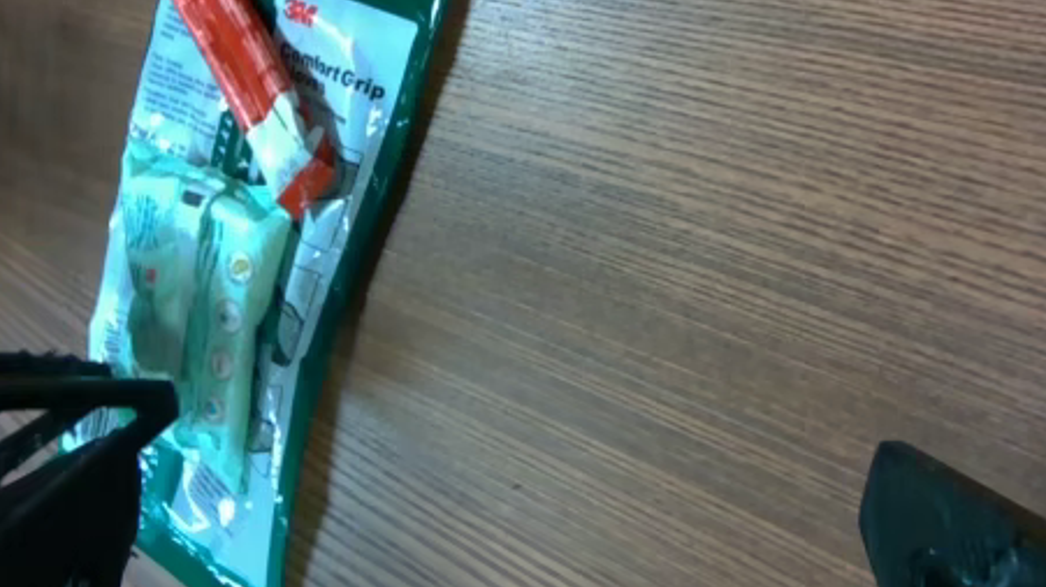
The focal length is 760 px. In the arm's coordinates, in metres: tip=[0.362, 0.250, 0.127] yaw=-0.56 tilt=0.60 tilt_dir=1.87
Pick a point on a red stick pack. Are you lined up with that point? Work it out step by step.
Red stick pack: at (293, 149)
Spot straight below the gripper: (722, 303)
Gap right in the image ≈ -0.136 m
Gap up in the image ≈ 0.044 m
Image right, in the arm's axes = (cos(yaw), sin(yaw)) = (cos(-0.56), sin(-0.56)) = (0.847, -0.531)
Image up, in the arm's axes = (-sin(yaw), cos(yaw)) = (0.531, 0.847)
Move = gap right * image right + gap up * image up = -0.136 * (0.847, -0.531) + 0.044 * (0.531, 0.847) = (-0.092, 0.109) m
New position = tip + move = (0.362, 0.250) + (-0.092, 0.109) = (0.270, 0.359) m
Length of the move = sqrt((-0.092)^2 + 0.109^2) = 0.143 m
Lined up (within 0.02 m)? 0.143 >= 0.02, so no
